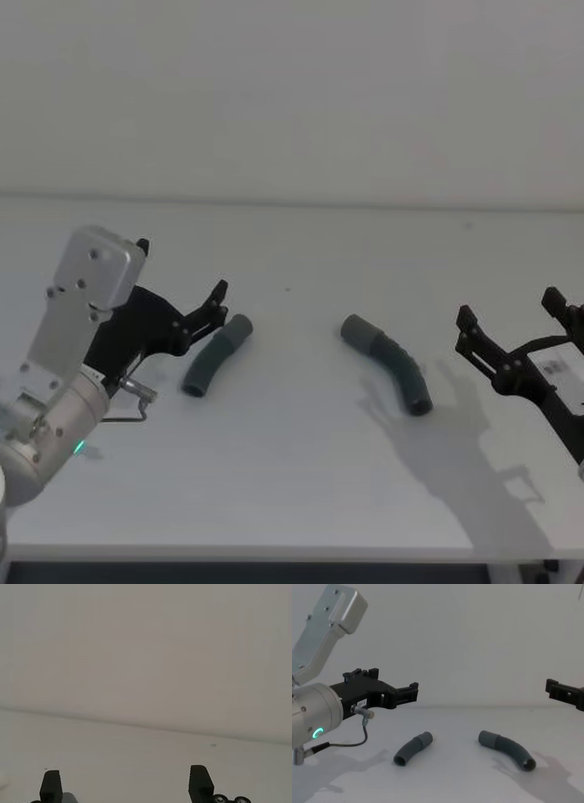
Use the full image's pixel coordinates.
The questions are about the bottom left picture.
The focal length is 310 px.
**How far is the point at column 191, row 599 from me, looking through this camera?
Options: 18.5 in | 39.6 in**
18.5 in

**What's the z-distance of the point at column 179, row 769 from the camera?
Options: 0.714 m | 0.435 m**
0.435 m

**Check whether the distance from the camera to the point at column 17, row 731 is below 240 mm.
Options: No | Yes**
No

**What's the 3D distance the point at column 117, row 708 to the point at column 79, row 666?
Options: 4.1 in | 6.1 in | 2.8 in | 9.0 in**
4.1 in

